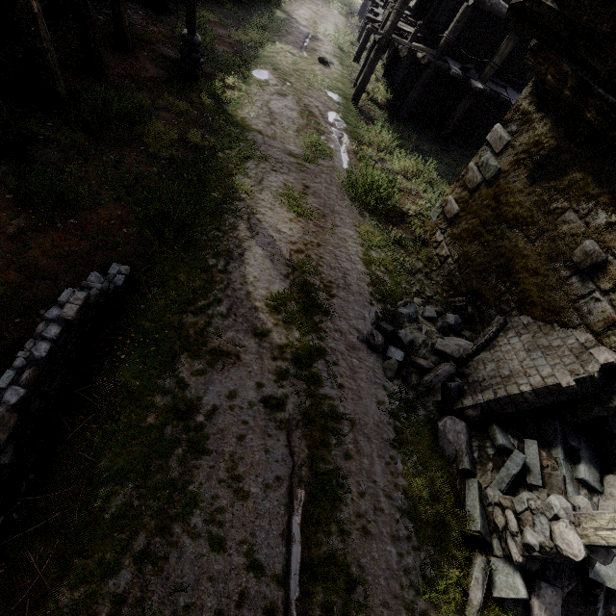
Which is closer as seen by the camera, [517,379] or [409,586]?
[409,586]

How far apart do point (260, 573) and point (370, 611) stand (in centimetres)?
123

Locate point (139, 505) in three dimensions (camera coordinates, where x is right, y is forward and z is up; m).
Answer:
(-1.76, 3.21, -2.06)

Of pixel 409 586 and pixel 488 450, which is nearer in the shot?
pixel 409 586

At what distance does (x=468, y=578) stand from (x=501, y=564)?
0.49 m

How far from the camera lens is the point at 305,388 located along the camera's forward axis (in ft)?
15.4

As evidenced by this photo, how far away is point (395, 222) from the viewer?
8992mm

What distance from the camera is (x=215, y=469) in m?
3.63

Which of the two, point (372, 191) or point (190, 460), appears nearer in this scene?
point (190, 460)

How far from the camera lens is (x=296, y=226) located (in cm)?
725

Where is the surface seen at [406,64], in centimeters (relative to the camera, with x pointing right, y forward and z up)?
(519, 1620, 1279)

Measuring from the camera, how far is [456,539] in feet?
12.8

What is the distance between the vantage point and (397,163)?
12.5 m

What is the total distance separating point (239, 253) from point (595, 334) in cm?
602

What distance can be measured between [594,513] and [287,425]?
3.46 metres

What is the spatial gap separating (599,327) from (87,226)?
339 inches

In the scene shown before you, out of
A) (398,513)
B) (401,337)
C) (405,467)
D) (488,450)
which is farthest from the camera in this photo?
(401,337)

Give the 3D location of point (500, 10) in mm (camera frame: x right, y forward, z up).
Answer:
(7345, 11781, 11395)

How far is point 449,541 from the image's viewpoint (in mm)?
3945

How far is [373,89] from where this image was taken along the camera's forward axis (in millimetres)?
16141

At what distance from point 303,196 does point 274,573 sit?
24.7ft

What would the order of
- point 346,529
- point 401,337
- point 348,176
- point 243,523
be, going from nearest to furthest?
point 243,523
point 346,529
point 401,337
point 348,176

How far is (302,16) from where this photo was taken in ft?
68.0
